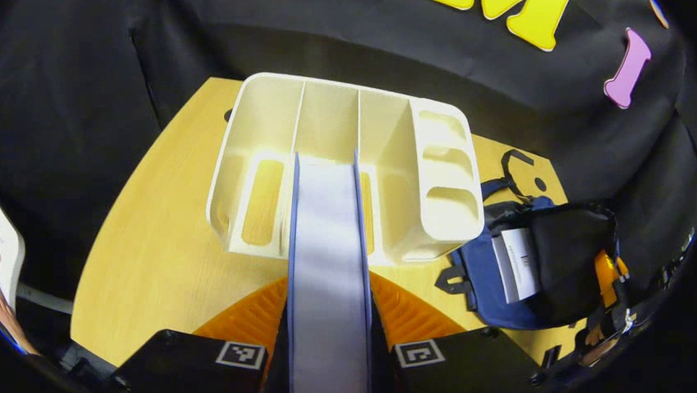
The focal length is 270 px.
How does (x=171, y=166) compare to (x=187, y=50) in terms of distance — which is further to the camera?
(x=187, y=50)

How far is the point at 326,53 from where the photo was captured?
478 millimetres

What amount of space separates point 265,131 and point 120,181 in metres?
0.63

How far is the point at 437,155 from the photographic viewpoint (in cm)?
35.7

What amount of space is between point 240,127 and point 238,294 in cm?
26.7

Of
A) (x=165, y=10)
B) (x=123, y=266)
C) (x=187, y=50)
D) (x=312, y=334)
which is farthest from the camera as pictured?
(x=187, y=50)

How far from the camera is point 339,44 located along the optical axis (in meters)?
0.46

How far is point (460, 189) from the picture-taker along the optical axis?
1.097 ft

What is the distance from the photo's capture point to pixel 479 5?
0.33m

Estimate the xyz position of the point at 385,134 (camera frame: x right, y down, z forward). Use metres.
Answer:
(0.064, -0.116, 0.419)

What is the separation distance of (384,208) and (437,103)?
0.21 meters

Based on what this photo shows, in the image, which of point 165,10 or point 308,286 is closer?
point 308,286

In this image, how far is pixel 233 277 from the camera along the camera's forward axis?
0.33 m

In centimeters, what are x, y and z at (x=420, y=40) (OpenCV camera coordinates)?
(15.8, -35.9, 43.1)

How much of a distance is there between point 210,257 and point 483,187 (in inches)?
22.02

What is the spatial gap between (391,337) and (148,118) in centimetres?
86.4

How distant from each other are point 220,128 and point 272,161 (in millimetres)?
159

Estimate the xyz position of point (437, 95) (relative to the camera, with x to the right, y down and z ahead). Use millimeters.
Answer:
(216, -265, 546)

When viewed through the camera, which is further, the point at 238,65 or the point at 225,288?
the point at 238,65

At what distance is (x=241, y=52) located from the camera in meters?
0.48

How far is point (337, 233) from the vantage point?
0.458 feet

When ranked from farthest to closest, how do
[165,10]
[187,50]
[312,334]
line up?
[187,50], [165,10], [312,334]

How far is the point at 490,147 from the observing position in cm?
65.3
